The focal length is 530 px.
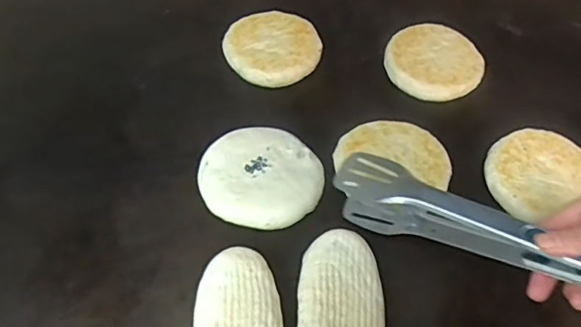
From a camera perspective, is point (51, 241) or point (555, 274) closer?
point (555, 274)

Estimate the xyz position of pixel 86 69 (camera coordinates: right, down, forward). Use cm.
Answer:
(-23.1, -10.7, 60.6)

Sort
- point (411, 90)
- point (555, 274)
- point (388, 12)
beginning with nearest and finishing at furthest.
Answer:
point (555, 274)
point (411, 90)
point (388, 12)

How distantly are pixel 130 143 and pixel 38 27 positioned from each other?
197 millimetres

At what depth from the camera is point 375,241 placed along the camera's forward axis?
0.479 metres

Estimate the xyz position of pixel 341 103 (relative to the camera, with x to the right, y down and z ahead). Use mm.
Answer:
(58, -68, 599)

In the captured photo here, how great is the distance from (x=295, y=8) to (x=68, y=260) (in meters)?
0.416

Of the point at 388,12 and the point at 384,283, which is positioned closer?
the point at 384,283

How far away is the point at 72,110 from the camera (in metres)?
0.575

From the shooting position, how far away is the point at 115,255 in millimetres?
471

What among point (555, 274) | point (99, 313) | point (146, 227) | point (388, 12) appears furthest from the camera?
point (388, 12)

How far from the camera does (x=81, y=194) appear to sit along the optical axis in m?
0.511

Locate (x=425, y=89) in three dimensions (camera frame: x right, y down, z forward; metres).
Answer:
(0.151, -0.083, 0.591)

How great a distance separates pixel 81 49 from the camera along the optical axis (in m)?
0.620

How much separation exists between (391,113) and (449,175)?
0.103m

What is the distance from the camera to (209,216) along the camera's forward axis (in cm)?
49.9

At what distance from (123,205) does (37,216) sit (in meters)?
0.075

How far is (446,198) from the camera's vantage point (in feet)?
1.383

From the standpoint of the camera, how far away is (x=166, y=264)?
0.470 metres

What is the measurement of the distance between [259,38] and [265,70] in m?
0.050

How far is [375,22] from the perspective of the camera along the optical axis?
688mm

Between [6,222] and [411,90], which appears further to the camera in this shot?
[411,90]

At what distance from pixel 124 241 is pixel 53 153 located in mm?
132
